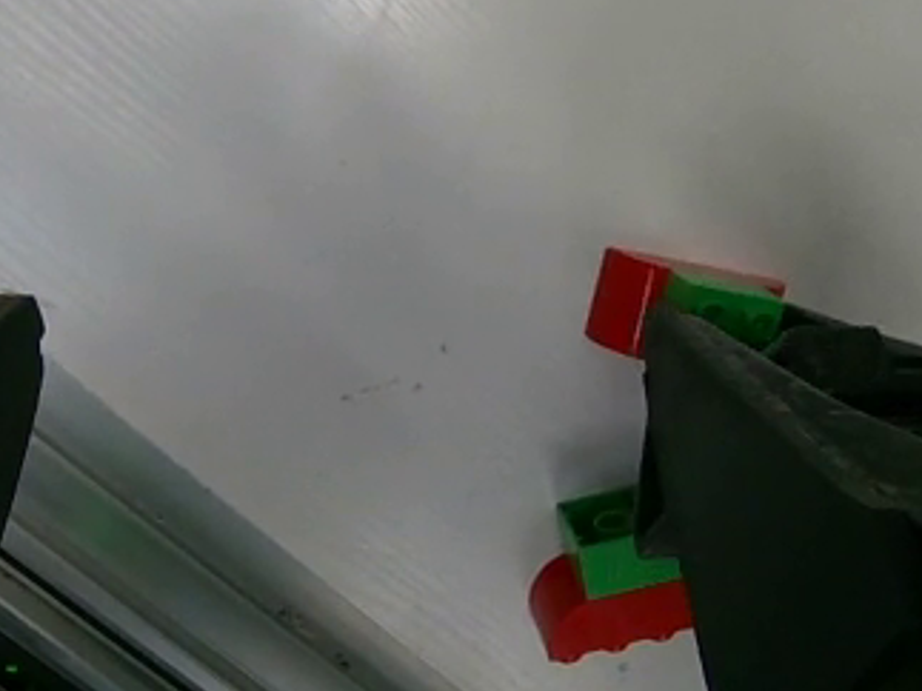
State the distance between the gripper fingertips and the square green plastic brick at [600, 521]. Measure in centimetres. Just the number. -> 25.5
